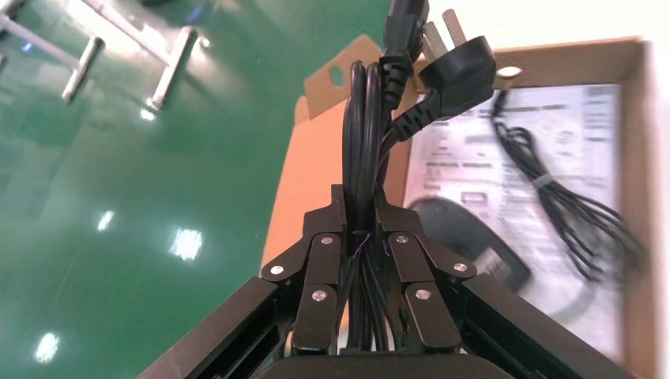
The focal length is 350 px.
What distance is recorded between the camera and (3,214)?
191.4cm

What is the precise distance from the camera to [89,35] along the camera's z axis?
2212mm

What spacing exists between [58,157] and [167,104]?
0.76 m

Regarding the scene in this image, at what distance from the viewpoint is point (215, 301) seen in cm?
129.8

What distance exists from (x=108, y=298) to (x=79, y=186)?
0.68 meters

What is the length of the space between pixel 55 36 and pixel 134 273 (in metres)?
1.98

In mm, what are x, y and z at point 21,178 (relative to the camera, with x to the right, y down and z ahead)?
(-1812, -91, 1966)

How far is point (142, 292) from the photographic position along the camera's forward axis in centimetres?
142.9

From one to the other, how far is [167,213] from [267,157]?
20.68 inches

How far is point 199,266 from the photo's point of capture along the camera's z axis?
4.513 feet

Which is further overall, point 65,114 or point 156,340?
point 65,114

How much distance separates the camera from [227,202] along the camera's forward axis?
1431mm

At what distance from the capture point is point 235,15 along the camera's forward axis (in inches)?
71.16

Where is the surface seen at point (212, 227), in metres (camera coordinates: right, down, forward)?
(-0.510, 0.141, 1.416)

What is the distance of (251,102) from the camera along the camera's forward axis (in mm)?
1572

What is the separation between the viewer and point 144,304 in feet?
4.61

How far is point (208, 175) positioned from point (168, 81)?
66.1 centimetres

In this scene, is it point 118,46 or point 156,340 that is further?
point 118,46

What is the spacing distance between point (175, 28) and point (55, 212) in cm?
118.7

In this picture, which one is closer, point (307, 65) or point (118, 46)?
point (307, 65)

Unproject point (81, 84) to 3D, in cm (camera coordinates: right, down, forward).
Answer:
(-154.2, -66.2, 206.7)
